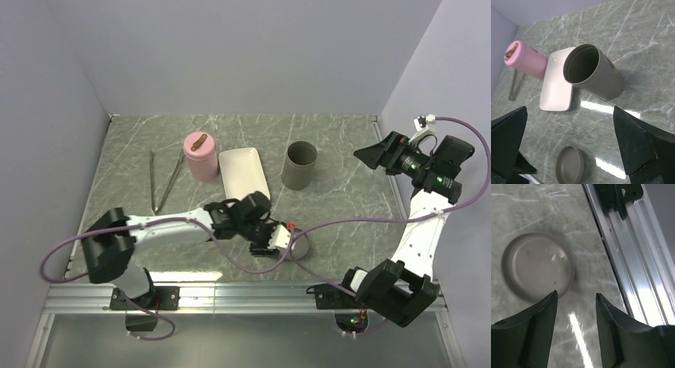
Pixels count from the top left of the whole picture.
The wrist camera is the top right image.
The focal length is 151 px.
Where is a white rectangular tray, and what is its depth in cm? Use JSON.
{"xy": [558, 82], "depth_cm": 58.6}
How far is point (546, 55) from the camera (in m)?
0.714
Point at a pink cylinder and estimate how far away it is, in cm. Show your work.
Position in the image: (527, 60)
Endpoints: (521, 71), (531, 48)
Size in pixels = √((531 - 521)² + (71 - 48)²) = 25 px
Physical size ≈ 10.1 cm
Depth = focal length · physical size / size in pixels = 151 · 10.1 / 25 = 61.0 cm
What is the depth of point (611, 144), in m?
0.412
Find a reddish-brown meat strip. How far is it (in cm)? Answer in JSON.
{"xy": [510, 52], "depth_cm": 56.5}
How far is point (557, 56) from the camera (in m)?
0.621
